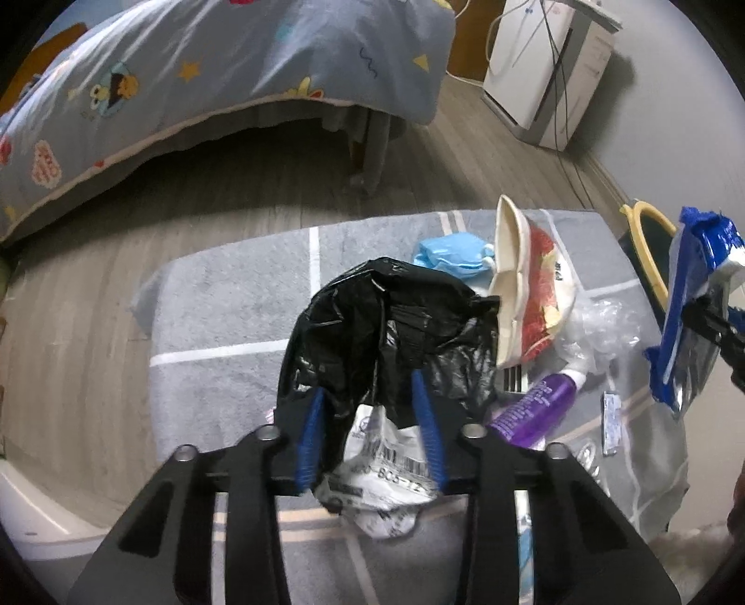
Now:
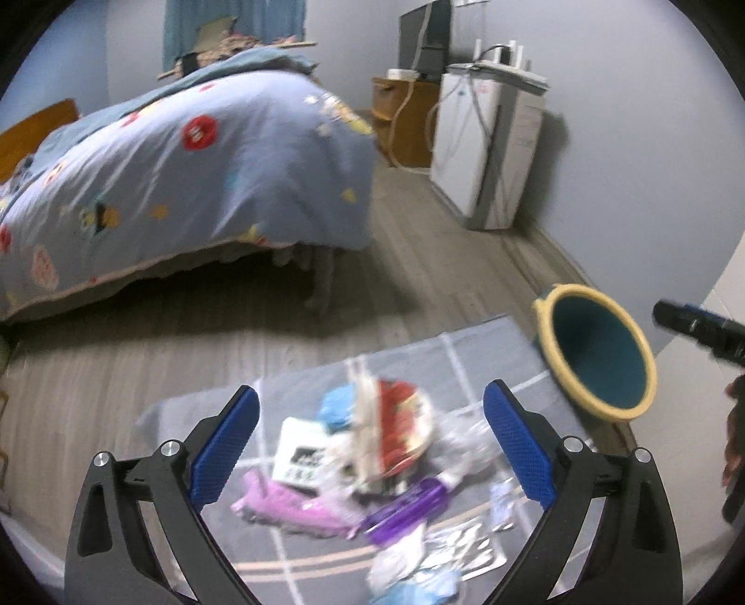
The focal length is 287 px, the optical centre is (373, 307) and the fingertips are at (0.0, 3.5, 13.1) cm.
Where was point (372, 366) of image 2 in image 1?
[472, 223]
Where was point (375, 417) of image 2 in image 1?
[527, 264]
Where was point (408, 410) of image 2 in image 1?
[548, 268]
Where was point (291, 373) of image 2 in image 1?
[364, 220]
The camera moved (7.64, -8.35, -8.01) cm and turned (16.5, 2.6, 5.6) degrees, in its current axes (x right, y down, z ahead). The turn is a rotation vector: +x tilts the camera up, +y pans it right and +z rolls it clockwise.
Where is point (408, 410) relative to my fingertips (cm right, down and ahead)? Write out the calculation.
Same point in image 1: (548, 268)
Lens distortion: too large to triangulate
Depth ~ 25.3 cm
Right of the camera ~ 3.3 cm
Down from the camera ~ 9.5 cm
Offset = (right, down, depth) - fingertips = (3.3, 9.5, 25.3) - (0.0, 3.5, 13.1) = (3.3, 6.0, 12.2) cm
Between the fingers? no
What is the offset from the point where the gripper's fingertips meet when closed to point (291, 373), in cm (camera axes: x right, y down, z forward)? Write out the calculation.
Same point in image 1: (364, 220)
Lens distortion: too large to triangulate
Depth ~ 33.1 cm
Right of the camera ~ -9.8 cm
Down from the camera ~ 8.1 cm
Offset = (right, down, depth) - fingertips = (-9.8, 8.1, 33.1) - (0.0, 3.5, 13.1) = (-9.8, 4.6, 20.0) cm
Between the fingers? no
